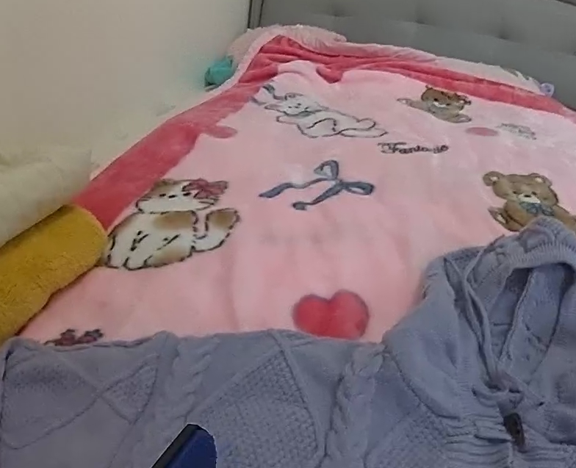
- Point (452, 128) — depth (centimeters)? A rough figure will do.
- It's 96 cm away.
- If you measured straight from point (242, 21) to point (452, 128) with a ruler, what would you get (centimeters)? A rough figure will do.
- Around 105 cm, point to point.
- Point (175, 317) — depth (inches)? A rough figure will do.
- Looks like 18 in.
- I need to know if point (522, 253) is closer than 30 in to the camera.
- Yes.
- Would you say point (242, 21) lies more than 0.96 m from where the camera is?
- Yes.
